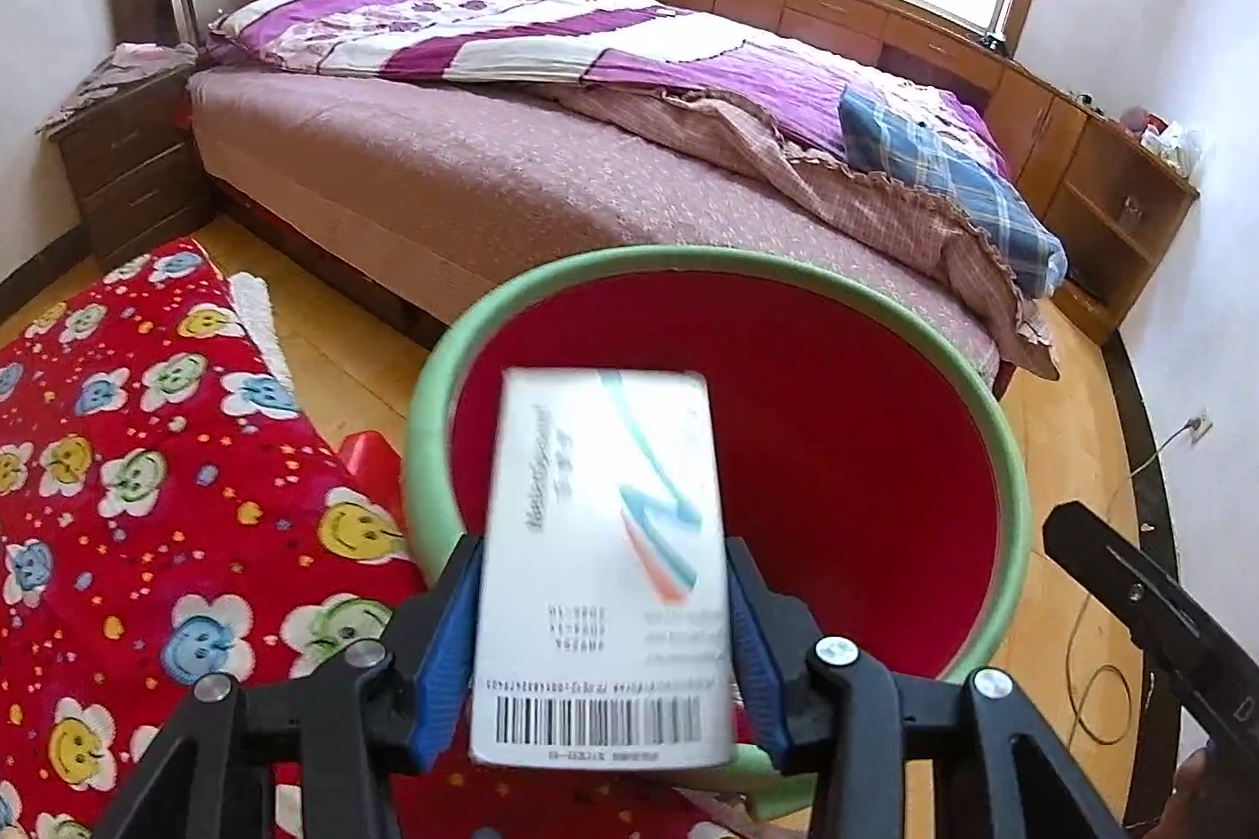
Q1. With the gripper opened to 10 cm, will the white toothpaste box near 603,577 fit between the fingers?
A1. Yes.

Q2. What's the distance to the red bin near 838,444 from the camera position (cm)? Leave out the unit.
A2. 29.2

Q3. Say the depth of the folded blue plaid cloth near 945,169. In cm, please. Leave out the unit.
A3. 50.0

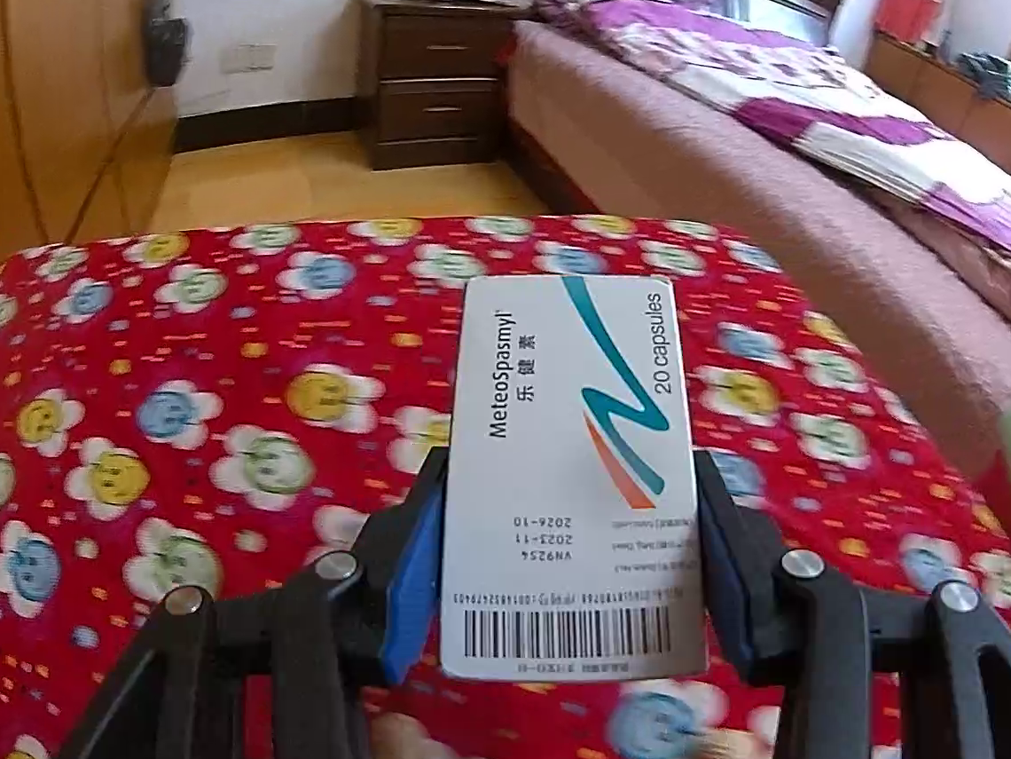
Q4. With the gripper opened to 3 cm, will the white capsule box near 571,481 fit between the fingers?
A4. No.

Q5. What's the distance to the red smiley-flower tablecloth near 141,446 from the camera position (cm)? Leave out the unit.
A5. 16.5

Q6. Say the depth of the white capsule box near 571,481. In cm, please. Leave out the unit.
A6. 10.1

